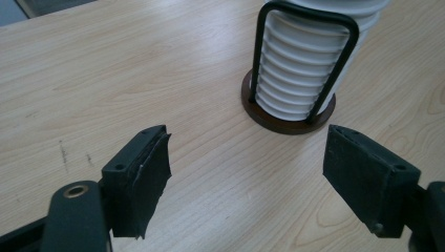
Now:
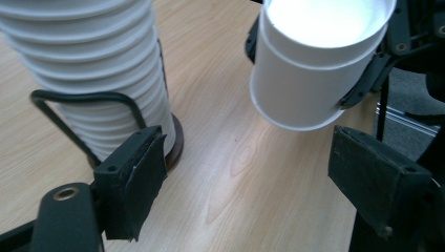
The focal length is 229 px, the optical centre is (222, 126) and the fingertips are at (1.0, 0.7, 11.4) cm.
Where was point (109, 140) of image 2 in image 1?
[293, 74]
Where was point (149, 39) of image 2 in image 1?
out of view
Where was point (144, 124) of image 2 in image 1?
[342, 66]
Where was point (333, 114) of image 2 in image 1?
out of view
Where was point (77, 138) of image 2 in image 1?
[258, 66]
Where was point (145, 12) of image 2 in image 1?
out of view
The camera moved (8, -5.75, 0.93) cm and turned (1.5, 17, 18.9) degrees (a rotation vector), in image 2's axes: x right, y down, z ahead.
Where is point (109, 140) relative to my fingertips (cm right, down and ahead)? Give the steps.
In image 1: (293, 74)
Lens distortion: small
With the camera's turn undone = (293, 74) rotated by (-1.5, -17, -18.9) degrees = (205, 73)
Parallax in x = 205 - 109 = 96 px
Pixels from centre = 205 - 222 = -17 px
Depth = (focal length × move right - pixels from centre × move ahead) / parallax = (229 × 8 - (-17) × 0.93) / 96 = (1832 - (-15.81)) / 96 = 1847.81 / 96 = 19.2 cm
Right of the camera = (x - centre x) × depth / focal length = (109 - 222) × 19.2 / 229 = -9.5 cm
Down from the camera = (y - centre y) × depth / focal length = (140 - 126) × 19.2 / 229 = 1.2 cm
From the fingertips = (right, down, depth) - fingertips = (-9.5, 1.2, 19.2) - (1.0, 0.7, 11.4) = (-10.5, 0.5, 7.8) cm
Between the fingers? no
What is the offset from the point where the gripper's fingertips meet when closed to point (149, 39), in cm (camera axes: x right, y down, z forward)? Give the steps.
In image 1: out of view, so can't triangulate
Estimated depth ≈ 15.3 cm
Right of the camera = (x - centre x) × depth / focal length = (149 - 222) × 15.3 / 229 = -4.9 cm
Down from the camera = (y - centre y) × depth / focal length = (39 - 126) × 15.3 / 229 = -5.8 cm
From the fingertips = (right, down, depth) - fingertips = (-4.9, -5.8, 15.3) - (1.0, 0.7, 11.4) = (-5.9, -6.5, 3.9) cm
Between the fingers? no
